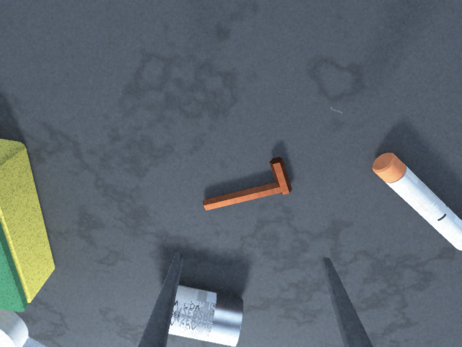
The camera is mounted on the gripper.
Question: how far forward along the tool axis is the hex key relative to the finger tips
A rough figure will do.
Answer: roughly 4 cm

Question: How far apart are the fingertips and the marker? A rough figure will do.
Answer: roughly 10 cm

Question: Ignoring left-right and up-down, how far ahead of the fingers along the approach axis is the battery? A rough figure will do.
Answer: roughly 2 cm

